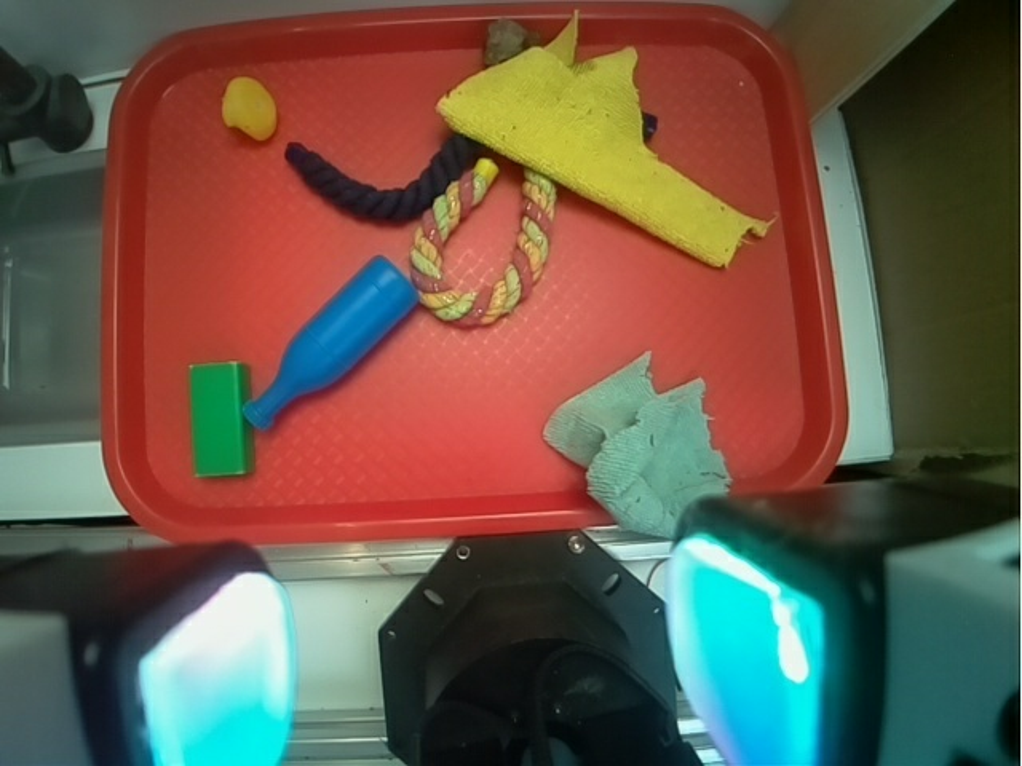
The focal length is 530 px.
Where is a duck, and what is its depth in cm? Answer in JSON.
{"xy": [248, 109], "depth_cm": 28.5}
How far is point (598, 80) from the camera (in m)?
0.272
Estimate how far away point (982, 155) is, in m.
0.227
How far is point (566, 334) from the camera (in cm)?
29.8
